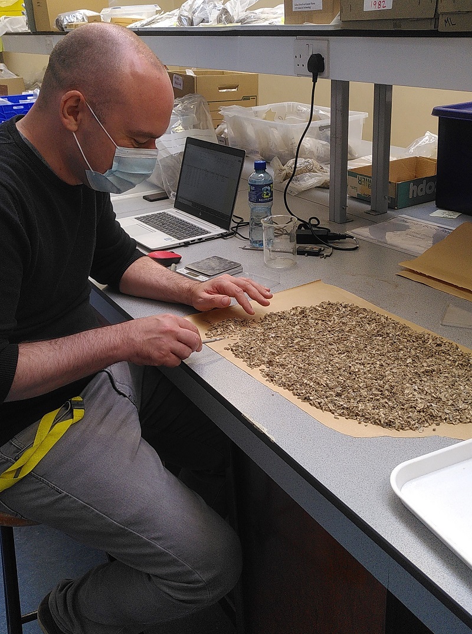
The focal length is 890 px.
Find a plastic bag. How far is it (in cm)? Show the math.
Pixel: (176, 137)
Edge pixels: (160, 186), (200, 94)
Size in pixels = √((200 − 160)² + (186 − 94)²) = 100 px
Real size ≈ 27.1 cm
Depth = focal length × real size / size in pixels = 890 × 27.1 / 100 = 241.2 cm
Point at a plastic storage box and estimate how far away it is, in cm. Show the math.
Pixel: (287, 130)
Edge pixels: (227, 127), (361, 134)
Size in pixels = √((361 − 227)² + (134 − 127)²) = 134 px
Real size ≈ 38.4 cm
Depth = focal length × real size / size in pixels = 890 × 38.4 / 134 = 255.0 cm
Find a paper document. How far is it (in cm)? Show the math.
Pixel: (403, 235)
Edge pixels: (348, 232), (448, 235)
Size in pixels = √((448 − 348)² + (235 − 232)²) = 100 px
Real size ≈ 22.0 cm
Depth = focal length × real size / size in pixels = 890 × 22.0 / 100 = 195.8 cm
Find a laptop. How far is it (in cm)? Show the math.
Pixel: (193, 200)
Edge pixels: (147, 247), (239, 150)
Size in pixels = √((239 − 147)² + (247 − 150)²) = 134 px
Real size ≈ 31.3 cm
Depth = focal length × real size / size in pixels = 890 × 31.3 / 134 = 207.9 cm
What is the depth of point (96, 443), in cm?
151.0
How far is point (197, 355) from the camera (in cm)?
155.2
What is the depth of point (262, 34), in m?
1.874
